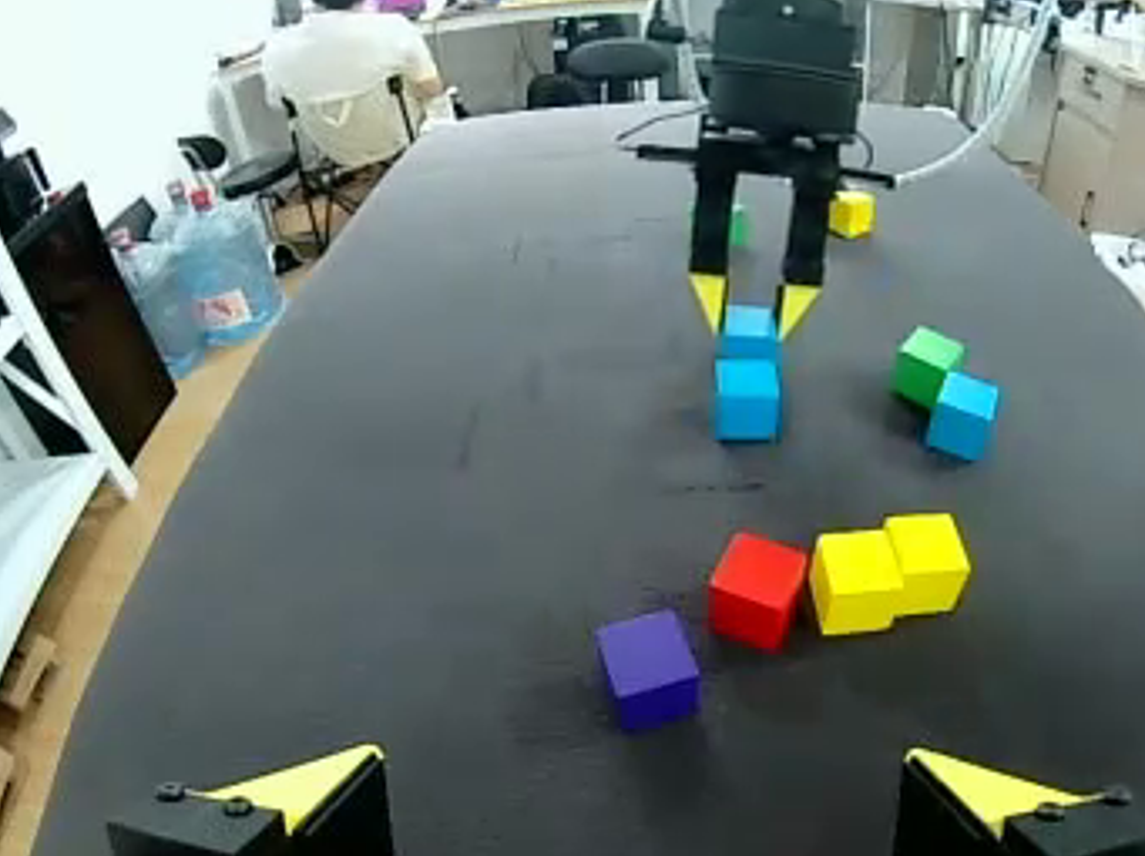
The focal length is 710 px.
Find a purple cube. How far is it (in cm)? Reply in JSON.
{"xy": [649, 662], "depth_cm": 24.5}
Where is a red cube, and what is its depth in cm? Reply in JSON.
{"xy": [760, 572], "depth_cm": 27.0}
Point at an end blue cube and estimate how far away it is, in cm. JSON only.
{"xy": [747, 327], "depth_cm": 37.6}
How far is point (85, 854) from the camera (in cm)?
21.1
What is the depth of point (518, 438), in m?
0.374
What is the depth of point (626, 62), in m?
1.834
